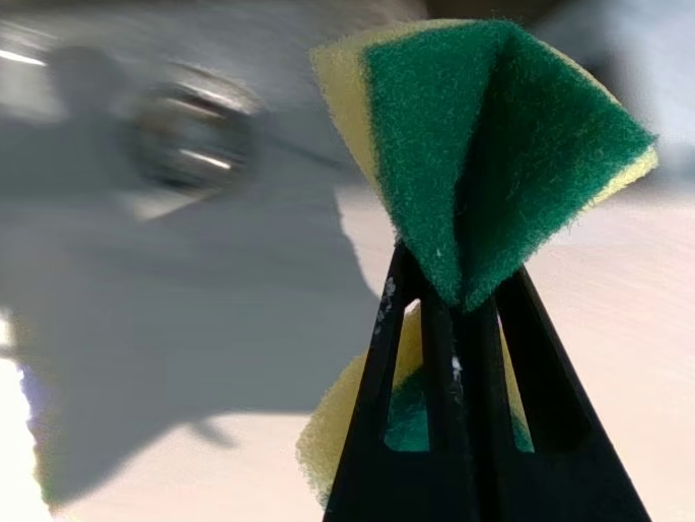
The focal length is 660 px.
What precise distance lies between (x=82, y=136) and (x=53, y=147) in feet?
0.075

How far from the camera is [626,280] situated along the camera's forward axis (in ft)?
1.635

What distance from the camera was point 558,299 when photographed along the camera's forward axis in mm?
489

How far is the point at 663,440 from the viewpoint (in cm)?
47.4

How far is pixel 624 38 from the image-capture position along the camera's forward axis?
0.500 metres

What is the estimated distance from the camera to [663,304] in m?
0.497

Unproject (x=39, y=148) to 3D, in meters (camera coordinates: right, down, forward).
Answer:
(-0.228, -0.083, 0.508)

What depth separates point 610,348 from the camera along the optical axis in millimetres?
487

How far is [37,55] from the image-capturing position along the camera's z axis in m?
0.511

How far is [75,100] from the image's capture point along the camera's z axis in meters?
0.512

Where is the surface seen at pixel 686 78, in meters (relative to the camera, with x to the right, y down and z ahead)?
(0.282, -0.152, 0.531)

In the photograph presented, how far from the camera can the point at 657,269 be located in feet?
1.639

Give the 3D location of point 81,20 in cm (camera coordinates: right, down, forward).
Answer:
(-20.1, -18.3, 52.2)
